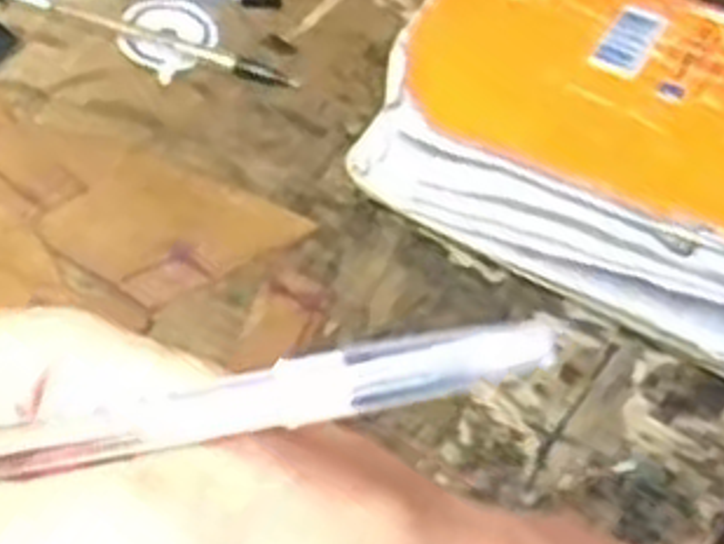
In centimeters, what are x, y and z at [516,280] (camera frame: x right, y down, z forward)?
(5.7, 0.3, 55.4)

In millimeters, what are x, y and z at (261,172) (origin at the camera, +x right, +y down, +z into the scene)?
(-39, -38, 578)

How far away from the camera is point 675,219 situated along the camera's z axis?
0.520 metres

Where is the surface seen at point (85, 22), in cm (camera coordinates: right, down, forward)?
(-11.2, -10.1, 61.2)

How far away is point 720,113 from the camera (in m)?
0.545

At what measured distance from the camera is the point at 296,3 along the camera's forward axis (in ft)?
2.142

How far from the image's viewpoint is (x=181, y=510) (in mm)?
215

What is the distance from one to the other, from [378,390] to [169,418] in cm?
3.1

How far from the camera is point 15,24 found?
2.013 feet

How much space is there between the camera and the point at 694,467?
1.699 feet

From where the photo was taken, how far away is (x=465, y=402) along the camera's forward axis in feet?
1.707

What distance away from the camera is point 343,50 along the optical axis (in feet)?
2.039

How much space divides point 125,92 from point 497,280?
0.550 feet

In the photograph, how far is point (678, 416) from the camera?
0.530 meters

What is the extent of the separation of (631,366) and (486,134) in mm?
98
